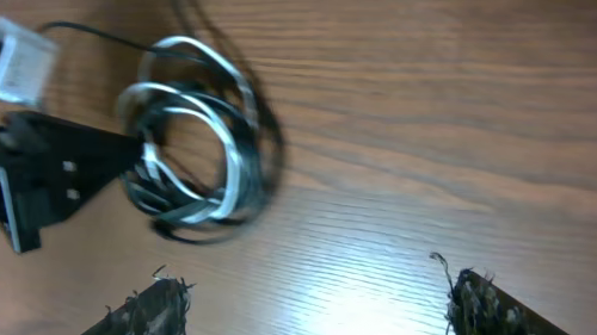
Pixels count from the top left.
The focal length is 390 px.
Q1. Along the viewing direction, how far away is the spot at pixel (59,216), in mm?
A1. 251 millimeters

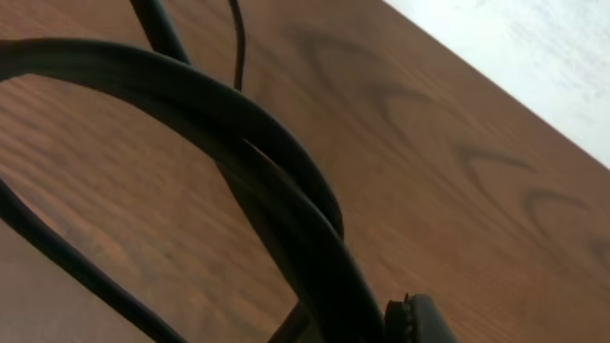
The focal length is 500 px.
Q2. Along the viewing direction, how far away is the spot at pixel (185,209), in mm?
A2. 413 millimeters

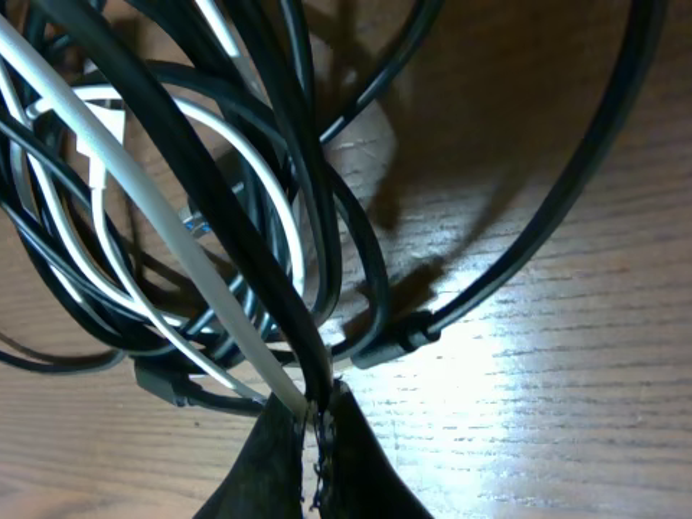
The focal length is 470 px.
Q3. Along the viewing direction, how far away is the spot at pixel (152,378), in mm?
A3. 159 millimeters

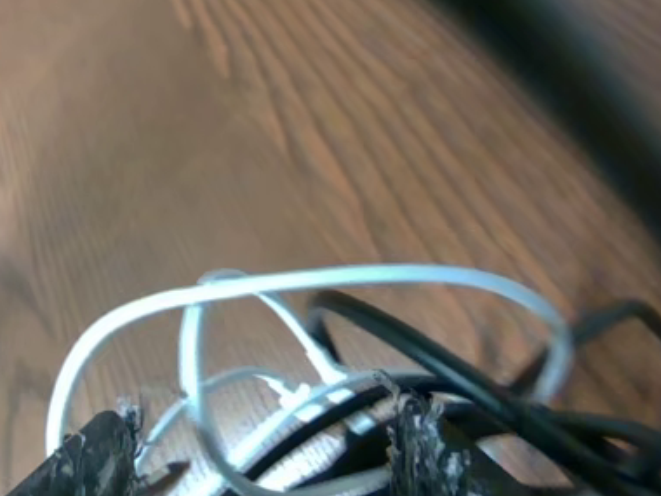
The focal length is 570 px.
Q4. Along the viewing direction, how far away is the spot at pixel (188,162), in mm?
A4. 337 millimeters

